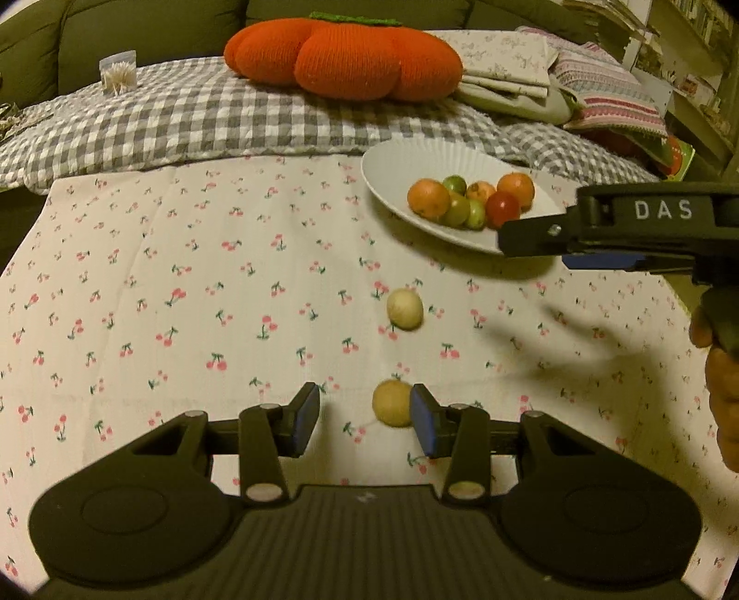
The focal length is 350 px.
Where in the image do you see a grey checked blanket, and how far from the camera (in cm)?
(184, 119), 32.1 cm

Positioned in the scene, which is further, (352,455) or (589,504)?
(352,455)

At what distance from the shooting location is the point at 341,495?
0.06 m

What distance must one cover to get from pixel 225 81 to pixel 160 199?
0.23 m

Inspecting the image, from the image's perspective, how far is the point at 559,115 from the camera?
51.1 cm

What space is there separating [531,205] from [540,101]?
0.36 metres

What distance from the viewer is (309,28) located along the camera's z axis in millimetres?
322

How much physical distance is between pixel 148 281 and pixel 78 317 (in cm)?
6.5

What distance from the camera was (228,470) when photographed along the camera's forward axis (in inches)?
6.03

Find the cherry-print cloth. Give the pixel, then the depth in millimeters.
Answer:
[184, 300], 220 millimeters

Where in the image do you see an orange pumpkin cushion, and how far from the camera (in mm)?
(343, 56), 313 mm

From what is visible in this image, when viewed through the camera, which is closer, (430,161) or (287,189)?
(287,189)

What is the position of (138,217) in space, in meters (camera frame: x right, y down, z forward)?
(-0.218, -0.090, 0.271)

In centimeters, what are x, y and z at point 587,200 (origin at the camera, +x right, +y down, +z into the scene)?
(8.0, -4.0, 10.1)

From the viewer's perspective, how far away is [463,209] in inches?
11.46

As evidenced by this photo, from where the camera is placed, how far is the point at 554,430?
80mm

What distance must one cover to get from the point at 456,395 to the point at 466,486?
0.14 meters

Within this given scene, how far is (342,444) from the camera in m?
0.17

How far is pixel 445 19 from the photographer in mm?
630

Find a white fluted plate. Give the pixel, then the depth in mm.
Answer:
[396, 161], 337 mm

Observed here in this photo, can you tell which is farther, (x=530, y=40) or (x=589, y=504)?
(x=530, y=40)
